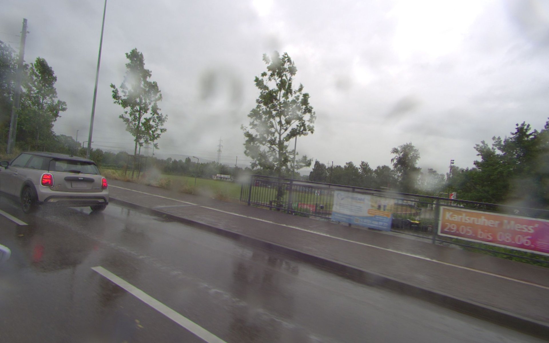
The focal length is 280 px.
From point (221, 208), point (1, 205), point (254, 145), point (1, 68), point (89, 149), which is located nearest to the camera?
point (1, 205)

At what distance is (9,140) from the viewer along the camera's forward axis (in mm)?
25399

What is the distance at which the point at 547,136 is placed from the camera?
24.5 metres

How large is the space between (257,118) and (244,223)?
587 centimetres

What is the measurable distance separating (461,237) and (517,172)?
25.4 m

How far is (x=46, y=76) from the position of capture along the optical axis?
2389 cm

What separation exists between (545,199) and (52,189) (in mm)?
33583

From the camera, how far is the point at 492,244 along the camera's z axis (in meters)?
7.21

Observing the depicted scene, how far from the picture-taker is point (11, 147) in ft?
83.5

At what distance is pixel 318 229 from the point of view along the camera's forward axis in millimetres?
8210

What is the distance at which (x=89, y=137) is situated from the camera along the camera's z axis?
19.1m

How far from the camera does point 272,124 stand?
481 inches

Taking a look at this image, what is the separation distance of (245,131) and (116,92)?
9.92 m

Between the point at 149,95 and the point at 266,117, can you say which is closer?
the point at 266,117

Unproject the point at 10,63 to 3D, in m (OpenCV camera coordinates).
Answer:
(-33.63, -14.18, 35.76)

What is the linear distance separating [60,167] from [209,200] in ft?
20.8

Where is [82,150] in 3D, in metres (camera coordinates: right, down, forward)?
(-14.51, -2.04, 21.15)

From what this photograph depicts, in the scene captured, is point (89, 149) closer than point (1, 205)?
No

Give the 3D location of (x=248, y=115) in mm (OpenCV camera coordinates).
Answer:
(-1250, -2845, 13087)

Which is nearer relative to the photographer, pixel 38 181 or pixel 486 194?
pixel 38 181

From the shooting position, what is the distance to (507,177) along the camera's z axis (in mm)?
28291

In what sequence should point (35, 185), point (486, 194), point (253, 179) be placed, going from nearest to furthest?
point (35, 185) → point (253, 179) → point (486, 194)

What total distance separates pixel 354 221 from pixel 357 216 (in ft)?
0.56
